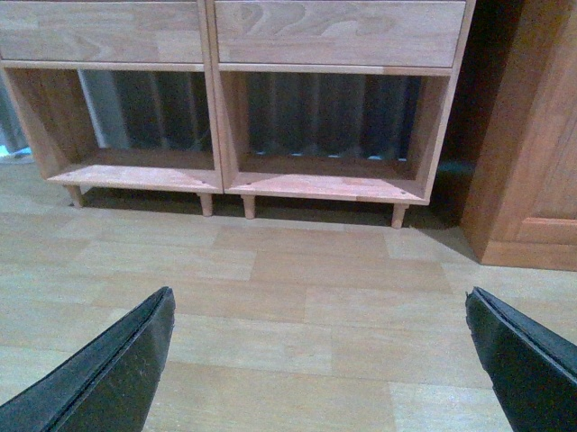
Input: The spot at pixel (369, 364) is how far from the camera, in m? A rough figure will do. Tell me briefly.
Output: About 0.69 metres from the camera.
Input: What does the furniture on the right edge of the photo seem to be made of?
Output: Brown wood
Input: What depth does the camera see the darker wooden cabinet located at (532, 135) at, in m? A rough figure will do. Use a full sentence.
Output: The darker wooden cabinet located at (532, 135) sits about 0.77 metres away.
Input: I want the one farther from the camera, the spot at pixel (543, 30) or the spot at pixel (59, 288). Tell me briefly.
Output: The spot at pixel (59, 288).
Input: Camera-to-spot at pixel (346, 355) range, in m? A rough figure will do. Tell me briefly.
Output: The spot at pixel (346, 355) sits about 0.71 metres away.
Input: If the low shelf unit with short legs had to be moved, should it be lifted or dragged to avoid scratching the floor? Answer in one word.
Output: Lifted
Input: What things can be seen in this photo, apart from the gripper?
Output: Two pale units with open shelves, a darker cabinet on the right, dark fabric-like material behind the shelves, and a floor.
